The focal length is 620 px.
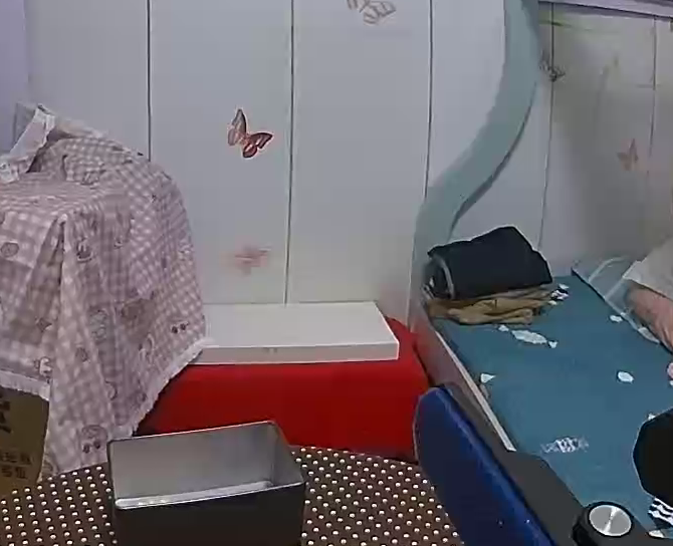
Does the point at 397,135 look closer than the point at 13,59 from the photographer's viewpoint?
No

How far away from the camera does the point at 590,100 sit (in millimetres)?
1817

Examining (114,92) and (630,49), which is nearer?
(114,92)

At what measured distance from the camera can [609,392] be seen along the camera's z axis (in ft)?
4.241

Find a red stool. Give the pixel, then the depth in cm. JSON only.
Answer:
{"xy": [292, 398], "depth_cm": 157.6}

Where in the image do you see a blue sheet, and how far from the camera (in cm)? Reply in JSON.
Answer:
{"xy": [624, 398], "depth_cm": 126.2}

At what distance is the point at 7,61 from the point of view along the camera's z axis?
1467mm

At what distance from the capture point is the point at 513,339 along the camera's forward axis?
5.100 feet

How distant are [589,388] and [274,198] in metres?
1.012

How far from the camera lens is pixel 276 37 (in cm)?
164.1

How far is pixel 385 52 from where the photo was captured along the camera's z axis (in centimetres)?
169.7

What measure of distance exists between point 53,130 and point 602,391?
1.523m

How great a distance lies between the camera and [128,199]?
1.324 m

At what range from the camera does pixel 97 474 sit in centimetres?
53.7

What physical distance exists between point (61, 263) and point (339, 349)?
0.819 meters

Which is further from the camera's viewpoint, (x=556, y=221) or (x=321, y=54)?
(x=556, y=221)

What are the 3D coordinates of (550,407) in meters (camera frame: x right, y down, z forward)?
(0.463, 0.283, 1.241)

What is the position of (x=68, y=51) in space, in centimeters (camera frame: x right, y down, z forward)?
(-73.5, -62.6, 155.0)

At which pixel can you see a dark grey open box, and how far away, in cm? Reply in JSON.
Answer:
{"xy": [207, 499], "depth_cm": 42.3}

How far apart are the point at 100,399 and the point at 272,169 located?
3.051ft
